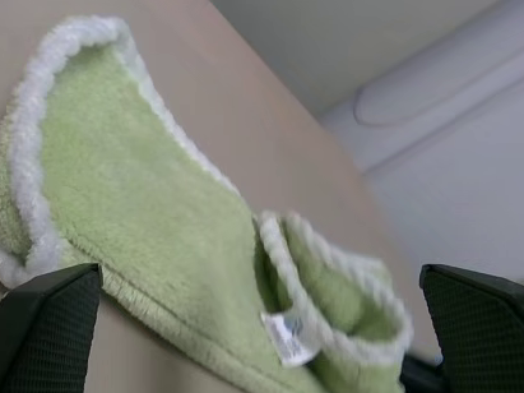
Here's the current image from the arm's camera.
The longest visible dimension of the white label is three centimetres.
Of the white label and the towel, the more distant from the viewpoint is the white label.
